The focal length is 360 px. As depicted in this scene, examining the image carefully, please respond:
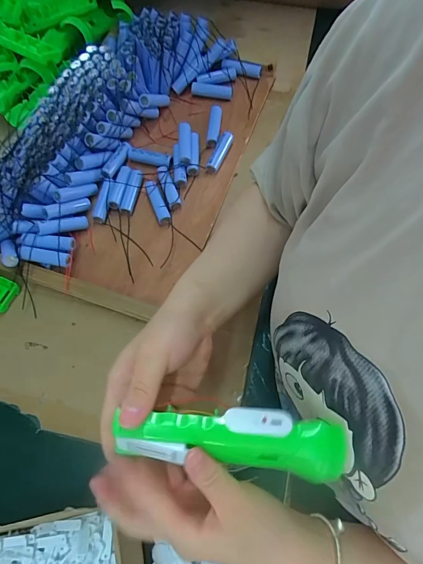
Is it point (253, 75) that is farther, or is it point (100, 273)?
point (253, 75)

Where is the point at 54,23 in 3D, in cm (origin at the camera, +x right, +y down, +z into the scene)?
(-24.9, -40.9, 59.7)

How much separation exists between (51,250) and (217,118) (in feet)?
1.04

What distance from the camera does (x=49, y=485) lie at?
400mm

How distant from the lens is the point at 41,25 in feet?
2.01

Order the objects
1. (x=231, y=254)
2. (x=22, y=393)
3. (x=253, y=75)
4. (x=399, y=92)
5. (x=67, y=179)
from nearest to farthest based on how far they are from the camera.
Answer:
(x=399, y=92) → (x=231, y=254) → (x=22, y=393) → (x=67, y=179) → (x=253, y=75)

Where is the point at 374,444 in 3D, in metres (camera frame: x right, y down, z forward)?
(0.113, 0.113, 0.244)

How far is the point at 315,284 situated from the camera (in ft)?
0.86

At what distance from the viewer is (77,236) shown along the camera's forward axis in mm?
513

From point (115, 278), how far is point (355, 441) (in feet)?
1.14

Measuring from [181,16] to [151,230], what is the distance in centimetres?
34.4

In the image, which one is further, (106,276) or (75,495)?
(106,276)

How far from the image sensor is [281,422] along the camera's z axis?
254 millimetres

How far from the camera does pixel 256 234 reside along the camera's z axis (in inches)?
14.99

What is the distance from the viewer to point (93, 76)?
1.769 feet

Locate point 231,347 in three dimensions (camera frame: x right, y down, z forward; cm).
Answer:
(2.6, 8.5, 46.3)

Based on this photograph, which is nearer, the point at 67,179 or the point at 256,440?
the point at 256,440

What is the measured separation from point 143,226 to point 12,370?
0.25 m

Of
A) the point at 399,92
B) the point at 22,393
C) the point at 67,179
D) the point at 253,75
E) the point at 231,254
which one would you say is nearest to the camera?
the point at 399,92

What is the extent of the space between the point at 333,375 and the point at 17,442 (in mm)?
371

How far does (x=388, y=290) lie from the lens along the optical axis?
21.4 cm

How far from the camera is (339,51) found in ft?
0.74

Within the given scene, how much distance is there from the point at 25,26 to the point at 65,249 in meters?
0.39
